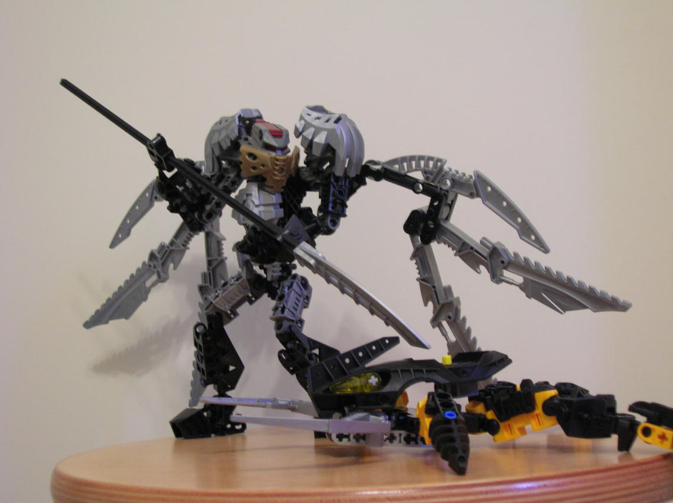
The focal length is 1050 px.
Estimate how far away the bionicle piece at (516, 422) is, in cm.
53.2
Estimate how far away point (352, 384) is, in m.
0.53
